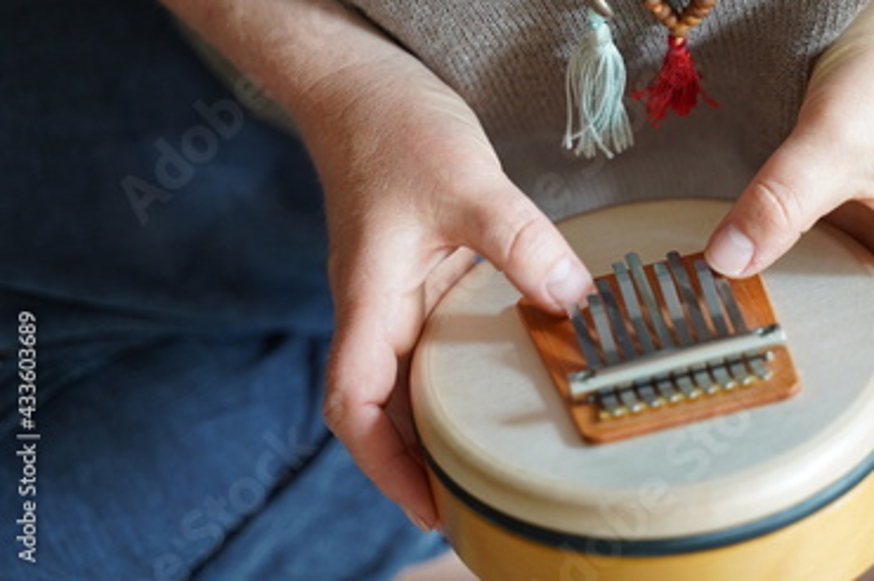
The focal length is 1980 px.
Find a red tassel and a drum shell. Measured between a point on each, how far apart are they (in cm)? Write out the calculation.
Red tassel: at (674, 83), depth ≈ 77.5 cm
Drum shell: at (719, 513), depth ≈ 66.1 cm
Difference in the image plane ≈ 14.9 cm
Depth difference = 77.5 − 66.1 = 11.4 cm
Distance = √(difference in the image plane² + depth difference²) = √(14.9² + 11.4²) = 18.8 cm
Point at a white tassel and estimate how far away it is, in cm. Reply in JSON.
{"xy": [596, 95], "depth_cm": 76.9}
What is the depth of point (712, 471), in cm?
66.8
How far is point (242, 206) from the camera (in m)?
0.974
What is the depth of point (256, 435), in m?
0.914
